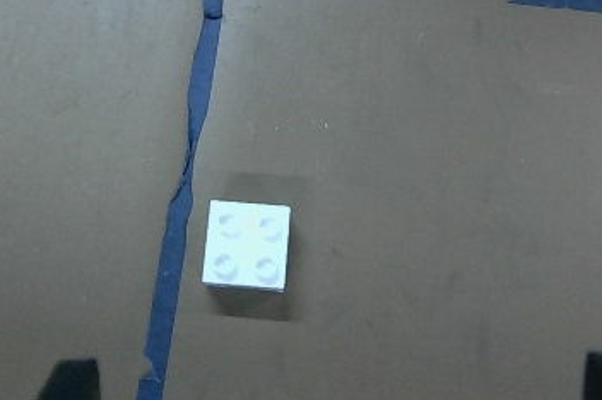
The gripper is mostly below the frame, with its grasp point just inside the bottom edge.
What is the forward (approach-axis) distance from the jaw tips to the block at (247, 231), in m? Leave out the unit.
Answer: 0.145
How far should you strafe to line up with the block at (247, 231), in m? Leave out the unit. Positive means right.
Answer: -0.025
